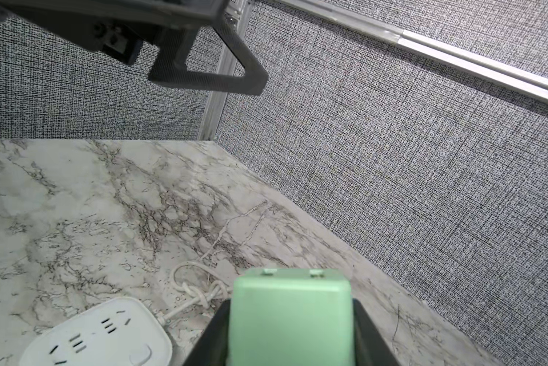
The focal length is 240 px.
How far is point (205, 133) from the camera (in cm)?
85.7
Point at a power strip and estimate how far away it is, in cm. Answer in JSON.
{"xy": [103, 355], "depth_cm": 23.1}
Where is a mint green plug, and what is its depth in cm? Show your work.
Position in the image: (290, 362)
Edge pixels: (228, 335), (353, 335)
Size in the image = 353 - 228 = 125 px
Actual size ≈ 3.7 cm
Distance = focal length · actual size / size in the image = 240 · 3.7 / 125 = 7.1 cm
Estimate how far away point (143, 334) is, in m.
0.263
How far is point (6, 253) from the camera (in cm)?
29.9
